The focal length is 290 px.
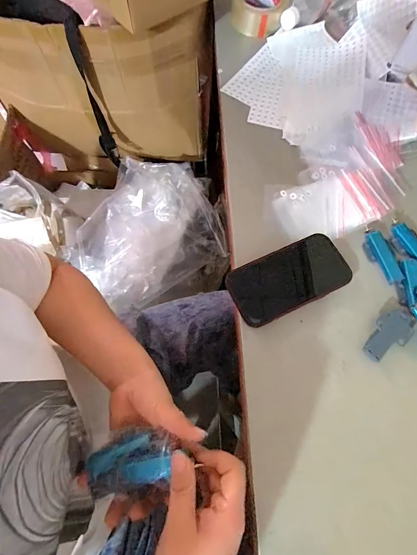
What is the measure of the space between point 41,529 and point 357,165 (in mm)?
594

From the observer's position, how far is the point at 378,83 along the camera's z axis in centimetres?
52.1

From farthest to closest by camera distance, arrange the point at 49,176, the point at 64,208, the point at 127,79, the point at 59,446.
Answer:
the point at 49,176
the point at 64,208
the point at 127,79
the point at 59,446

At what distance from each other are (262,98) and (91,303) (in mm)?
461

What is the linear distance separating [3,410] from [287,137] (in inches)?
20.88

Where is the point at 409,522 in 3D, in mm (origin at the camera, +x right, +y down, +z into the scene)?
(210, 257, 320)

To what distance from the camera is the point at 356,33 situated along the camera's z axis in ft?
1.785

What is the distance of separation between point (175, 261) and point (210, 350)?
0.301 metres

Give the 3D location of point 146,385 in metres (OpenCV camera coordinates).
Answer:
(-0.069, 0.119, 0.323)

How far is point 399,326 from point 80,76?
2.475ft

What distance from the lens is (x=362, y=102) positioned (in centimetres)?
51.3

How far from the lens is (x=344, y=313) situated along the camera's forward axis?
390 mm

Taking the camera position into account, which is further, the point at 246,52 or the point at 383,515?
the point at 246,52

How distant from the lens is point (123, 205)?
0.767m

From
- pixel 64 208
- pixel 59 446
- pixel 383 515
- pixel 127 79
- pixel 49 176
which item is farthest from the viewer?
pixel 49 176

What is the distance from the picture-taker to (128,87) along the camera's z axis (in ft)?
2.031

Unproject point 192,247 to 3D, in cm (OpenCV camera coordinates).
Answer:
(-4.3, -8.2, 78.5)

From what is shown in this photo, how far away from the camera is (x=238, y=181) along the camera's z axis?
519 mm

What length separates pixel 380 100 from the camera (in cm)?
51.0

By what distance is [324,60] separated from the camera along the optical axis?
559 mm

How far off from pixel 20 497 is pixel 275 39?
801 millimetres

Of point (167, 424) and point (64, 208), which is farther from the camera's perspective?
point (64, 208)

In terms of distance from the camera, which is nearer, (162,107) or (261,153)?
(261,153)
